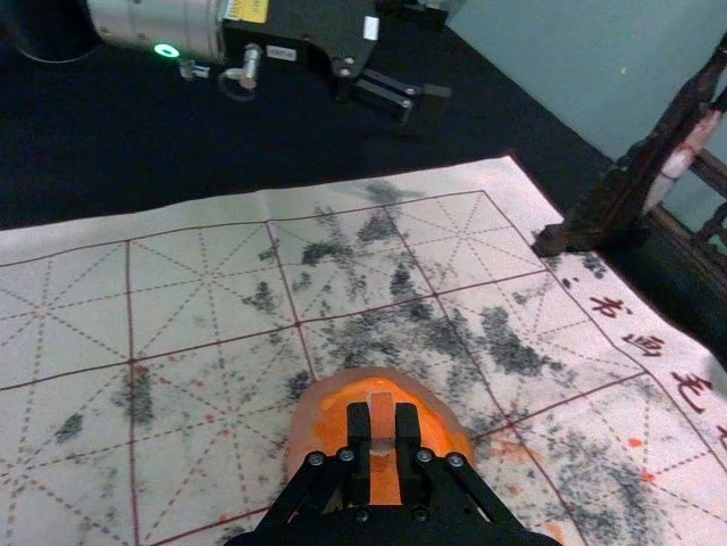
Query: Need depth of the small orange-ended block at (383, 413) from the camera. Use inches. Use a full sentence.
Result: From the viewpoint of this photo, the small orange-ended block at (383, 413) is 6.0 inches away.
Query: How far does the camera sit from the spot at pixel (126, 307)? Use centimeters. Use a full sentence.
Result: The distance between the lens and the spot at pixel (126, 307) is 27.9 centimeters.
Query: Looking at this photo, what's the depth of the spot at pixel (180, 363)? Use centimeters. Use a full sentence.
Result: Relative to the camera, the spot at pixel (180, 363) sits at a depth of 25.9 centimeters.
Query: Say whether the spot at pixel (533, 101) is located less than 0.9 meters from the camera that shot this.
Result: Yes
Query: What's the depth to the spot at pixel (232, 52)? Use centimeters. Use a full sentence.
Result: The spot at pixel (232, 52) lies at roughly 28.4 centimeters from the camera.
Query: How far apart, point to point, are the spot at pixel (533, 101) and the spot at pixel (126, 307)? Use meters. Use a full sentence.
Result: Between the spot at pixel (533, 101) and the spot at pixel (126, 307), the distance is 0.488 meters.
